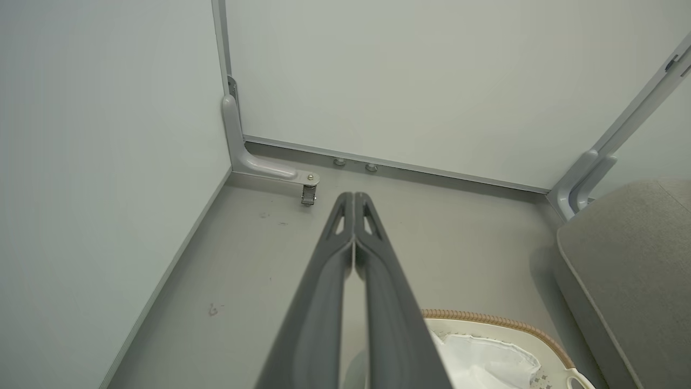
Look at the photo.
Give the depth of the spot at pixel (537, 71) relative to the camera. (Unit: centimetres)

56.7

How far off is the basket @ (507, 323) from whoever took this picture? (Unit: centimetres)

38.5

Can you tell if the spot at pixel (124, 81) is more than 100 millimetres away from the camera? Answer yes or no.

Yes.

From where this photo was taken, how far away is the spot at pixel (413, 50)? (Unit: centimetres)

55.3

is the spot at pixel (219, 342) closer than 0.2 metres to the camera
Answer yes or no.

No.

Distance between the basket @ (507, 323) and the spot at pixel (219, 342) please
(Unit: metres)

0.462

